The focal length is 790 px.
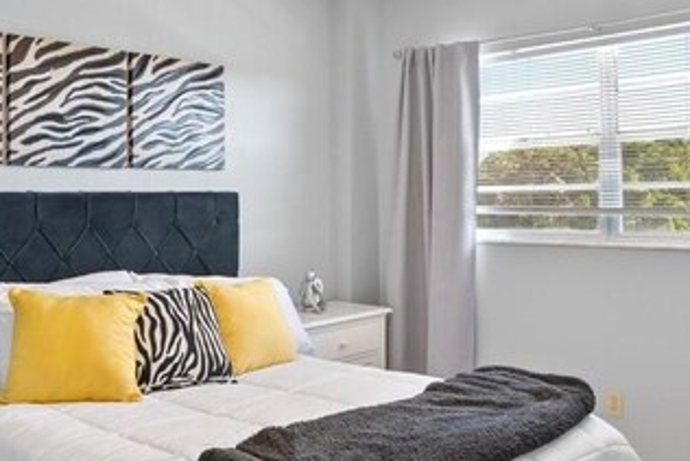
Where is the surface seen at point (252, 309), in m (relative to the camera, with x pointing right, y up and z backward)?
(-0.37, -0.31, -3.19)

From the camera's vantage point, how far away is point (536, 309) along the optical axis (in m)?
4.03

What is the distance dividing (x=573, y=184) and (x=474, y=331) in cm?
93

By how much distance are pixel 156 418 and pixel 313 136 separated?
2.40 m

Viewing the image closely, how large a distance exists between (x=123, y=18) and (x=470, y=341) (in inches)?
93.1

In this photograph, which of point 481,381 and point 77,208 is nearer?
point 481,381

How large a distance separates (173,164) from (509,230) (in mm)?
1747

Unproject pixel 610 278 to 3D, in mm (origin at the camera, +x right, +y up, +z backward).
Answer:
(1248, -221, -3764)

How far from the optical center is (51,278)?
3.23 meters

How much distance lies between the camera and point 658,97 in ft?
11.9

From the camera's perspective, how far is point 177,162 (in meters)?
3.80

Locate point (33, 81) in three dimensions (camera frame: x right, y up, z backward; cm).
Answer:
(-130, 62, -327)

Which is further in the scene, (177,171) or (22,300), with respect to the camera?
(177,171)

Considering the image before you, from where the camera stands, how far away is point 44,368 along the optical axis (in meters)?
2.57

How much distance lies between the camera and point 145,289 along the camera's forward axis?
123 inches

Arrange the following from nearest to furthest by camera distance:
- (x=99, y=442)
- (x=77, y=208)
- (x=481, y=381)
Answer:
(x=99, y=442) < (x=481, y=381) < (x=77, y=208)

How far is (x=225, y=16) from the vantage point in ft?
13.2

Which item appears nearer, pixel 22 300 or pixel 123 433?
pixel 123 433

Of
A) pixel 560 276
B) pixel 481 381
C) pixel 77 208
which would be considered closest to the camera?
pixel 481 381

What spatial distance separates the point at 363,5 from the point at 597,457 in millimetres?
3066

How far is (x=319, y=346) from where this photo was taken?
3910 mm

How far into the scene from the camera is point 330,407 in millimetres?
2513

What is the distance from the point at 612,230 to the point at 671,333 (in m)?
0.54
